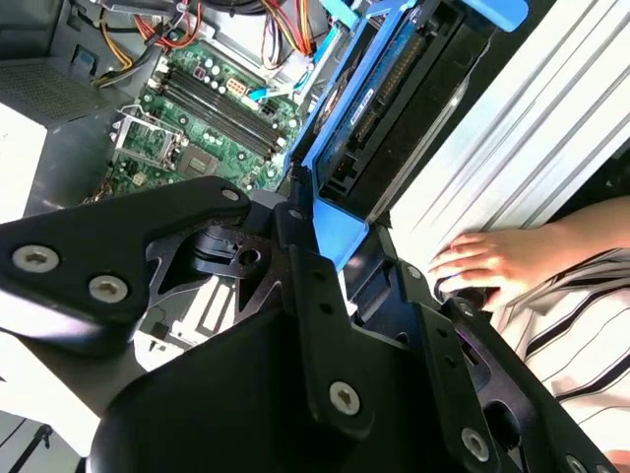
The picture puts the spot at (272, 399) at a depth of 65 mm.
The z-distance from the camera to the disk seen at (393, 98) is 136 mm.
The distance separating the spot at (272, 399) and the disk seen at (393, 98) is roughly 109 mm.
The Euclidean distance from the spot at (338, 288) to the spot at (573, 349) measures 621 mm.
